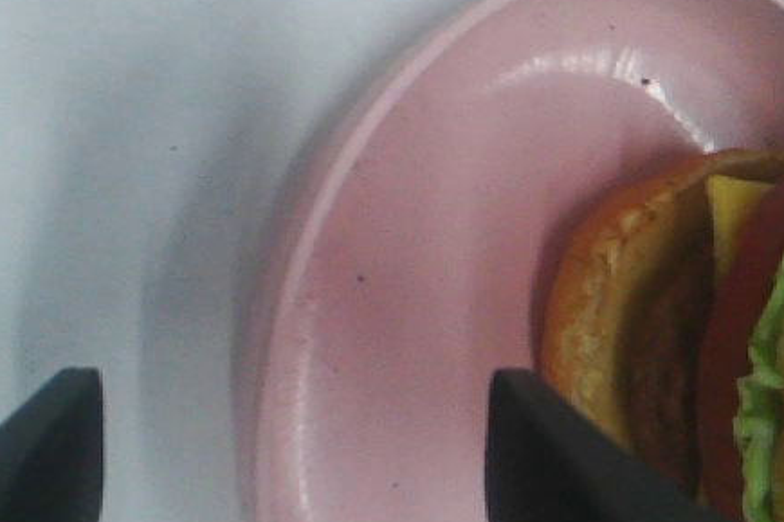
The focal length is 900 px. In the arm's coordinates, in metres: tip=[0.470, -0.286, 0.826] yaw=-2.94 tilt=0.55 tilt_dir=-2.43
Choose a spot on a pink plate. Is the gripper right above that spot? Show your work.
Pink plate: at (354, 342)
Spot straight below the gripper: (137, 327)
Error right in the picture: about 0.045 m
Error up in the picture: about -0.007 m
Picture right, in the arm's axes = (cos(yaw), sin(yaw)) = (cos(-2.94), sin(-2.94)) = (-0.980, -0.200)
Picture up, in the arm's axes = (-sin(yaw), cos(yaw)) = (0.200, -0.980)
Move = error right * picture right + error up * picture up = 0.045 * (-0.980, -0.200) + (-0.007) * (0.200, -0.980) = (-0.045, -0.002) m
Goal = tip + move = (0.470, -0.286) + (-0.045, -0.002) = (0.425, -0.288) m
Length of the move = sqrt((-0.045)^2 + (-0.002)^2) = 0.045 m
Lined up (within 0.02 m)? 0.045 >= 0.02, so no
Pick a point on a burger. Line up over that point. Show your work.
Burger: at (777, 342)
Spot straight below the gripper: (137, 327)
Error right in the picture: about 0.102 m
Error up in the picture: about 0.001 m
Picture right, in the arm's axes = (cos(yaw), sin(yaw)) = (cos(-2.94), sin(-2.94)) = (-0.980, -0.200)
Picture up, in the arm's axes = (-sin(yaw), cos(yaw)) = (0.200, -0.980)
Move = error right * picture right + error up * picture up = 0.102 * (-0.980, -0.200) + 0.001 * (0.200, -0.980) = (-0.100, -0.021) m
Goal = tip + move = (0.470, -0.286) + (-0.100, -0.021) = (0.370, -0.307) m
Length of the move = sqrt((-0.100)^2 + (-0.021)^2) = 0.102 m
Lined up already (within 0.02 m)? 0.102 >= 0.02, so no
